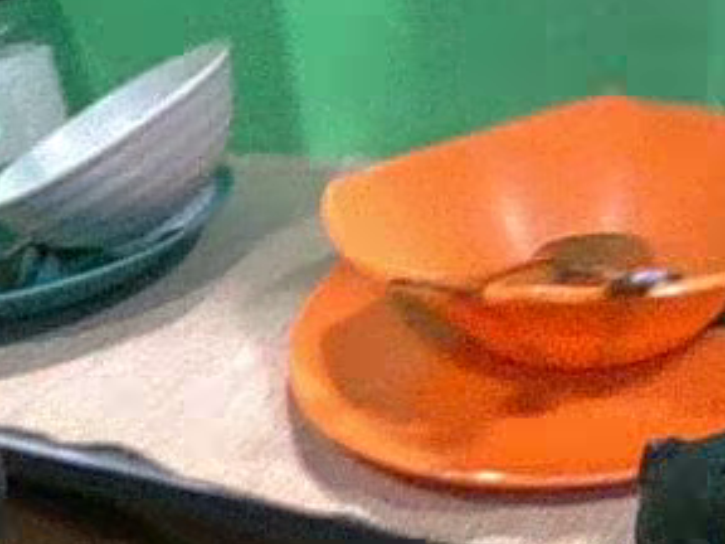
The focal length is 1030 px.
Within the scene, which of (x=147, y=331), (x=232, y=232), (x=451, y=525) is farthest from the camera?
(x=232, y=232)

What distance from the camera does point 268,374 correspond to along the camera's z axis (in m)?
0.393

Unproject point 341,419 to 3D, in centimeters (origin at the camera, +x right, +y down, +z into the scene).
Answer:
(-0.7, 4.9, 33.7)

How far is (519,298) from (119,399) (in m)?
0.171

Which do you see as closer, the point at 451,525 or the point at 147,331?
the point at 451,525

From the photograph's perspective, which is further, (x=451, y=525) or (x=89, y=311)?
(x=89, y=311)

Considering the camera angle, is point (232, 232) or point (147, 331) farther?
point (232, 232)

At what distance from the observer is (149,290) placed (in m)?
0.480

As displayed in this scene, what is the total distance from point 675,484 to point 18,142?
606 millimetres

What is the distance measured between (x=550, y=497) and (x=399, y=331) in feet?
0.374

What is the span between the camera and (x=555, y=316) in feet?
1.023

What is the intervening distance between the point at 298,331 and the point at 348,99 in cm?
24.8

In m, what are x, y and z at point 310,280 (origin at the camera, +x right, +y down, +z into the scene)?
(-0.024, 0.005, 0.466)

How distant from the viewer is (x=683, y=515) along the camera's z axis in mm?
91

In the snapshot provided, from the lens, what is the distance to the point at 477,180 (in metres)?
0.445

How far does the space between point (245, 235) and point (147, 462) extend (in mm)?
202

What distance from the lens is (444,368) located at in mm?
376

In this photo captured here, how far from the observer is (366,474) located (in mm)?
325

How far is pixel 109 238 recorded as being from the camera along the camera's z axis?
1.567 ft

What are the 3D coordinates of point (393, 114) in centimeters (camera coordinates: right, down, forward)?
(1.7, -8.9, 60.2)

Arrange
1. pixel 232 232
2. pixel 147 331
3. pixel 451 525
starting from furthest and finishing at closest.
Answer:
pixel 232 232 → pixel 147 331 → pixel 451 525

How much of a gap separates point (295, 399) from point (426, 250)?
84 mm

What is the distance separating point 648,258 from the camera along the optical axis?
411 millimetres
